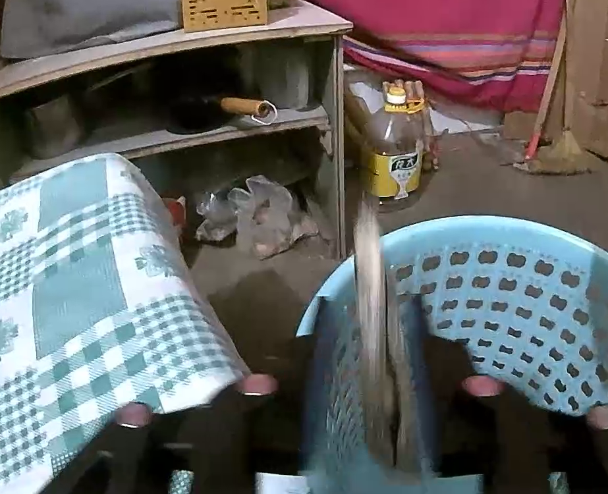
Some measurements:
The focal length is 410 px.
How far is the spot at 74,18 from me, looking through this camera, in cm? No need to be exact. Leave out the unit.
59
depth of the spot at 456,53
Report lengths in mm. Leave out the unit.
1080
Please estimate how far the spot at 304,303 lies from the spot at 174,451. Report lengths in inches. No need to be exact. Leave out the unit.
33
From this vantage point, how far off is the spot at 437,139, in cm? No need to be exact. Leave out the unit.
139
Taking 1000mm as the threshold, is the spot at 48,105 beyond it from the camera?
No.
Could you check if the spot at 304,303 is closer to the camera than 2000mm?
Yes.
